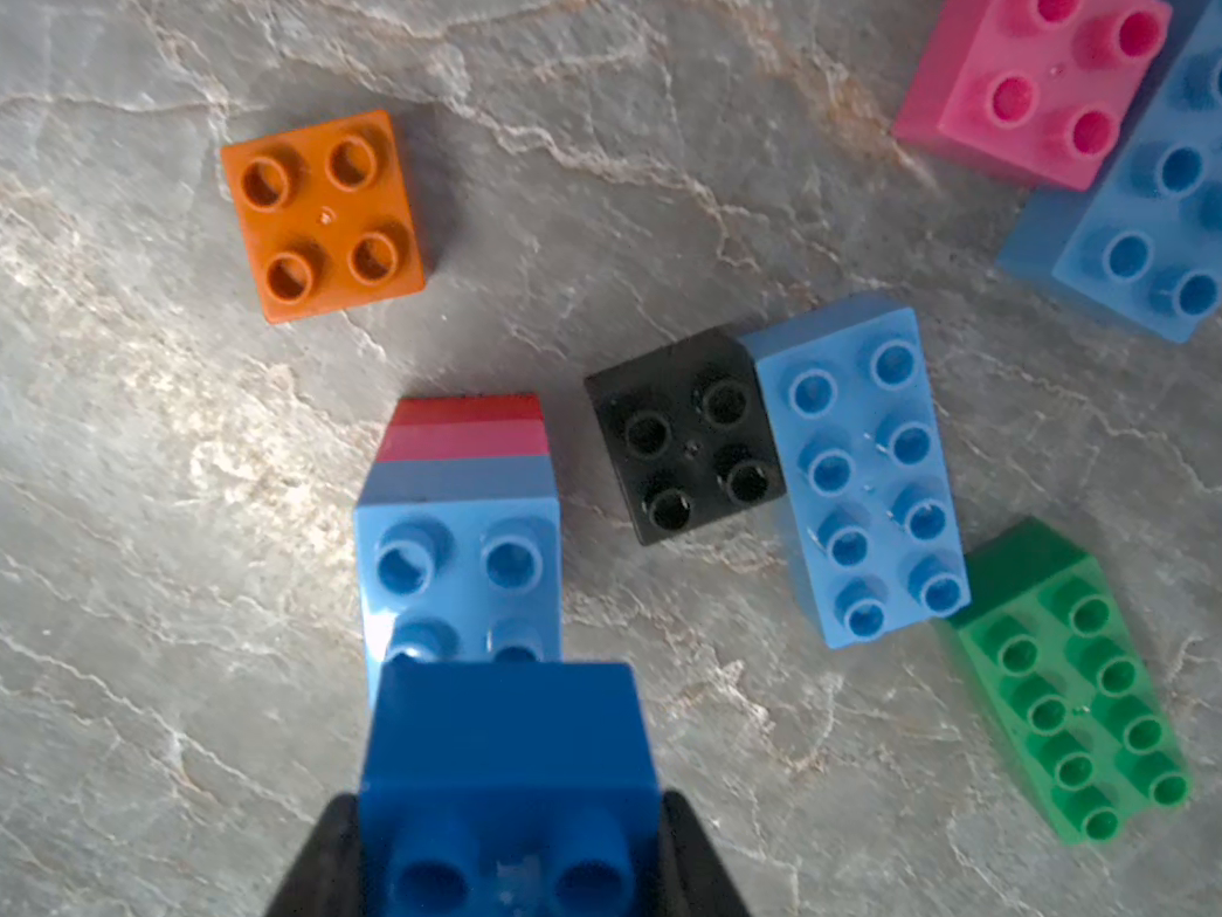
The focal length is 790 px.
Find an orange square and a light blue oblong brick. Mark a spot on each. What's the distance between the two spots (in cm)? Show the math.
Orange square: at (322, 214), depth ~ 14.4 cm
Light blue oblong brick: at (456, 570), depth ~ 12.2 cm
Difference in the image plane ~ 6.2 cm
Depth difference = 14.4 - 12.2 = 2.2 cm
Total distance = sqrt(difference in the image plane**2 + depth difference**2) = sqrt(6.2**2 + 2.2**2) = 6.6 cm
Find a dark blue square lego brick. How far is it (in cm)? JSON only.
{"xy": [509, 750], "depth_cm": 8.6}
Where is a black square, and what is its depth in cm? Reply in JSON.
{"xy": [683, 435], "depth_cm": 15.7}
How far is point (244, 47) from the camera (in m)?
0.16
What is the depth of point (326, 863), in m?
0.08
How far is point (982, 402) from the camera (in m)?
0.18
